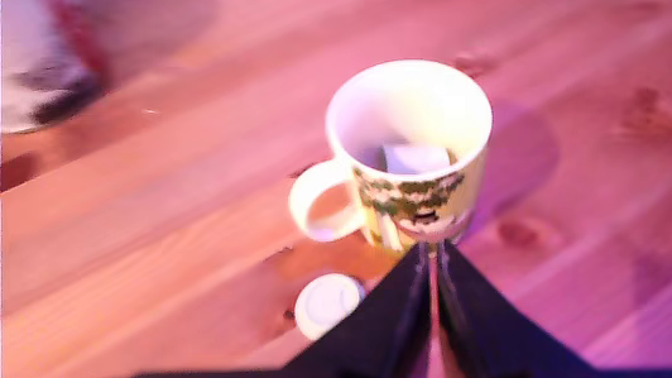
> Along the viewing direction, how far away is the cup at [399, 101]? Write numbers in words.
Thirty-two centimetres.
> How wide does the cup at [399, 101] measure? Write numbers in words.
Seven centimetres.
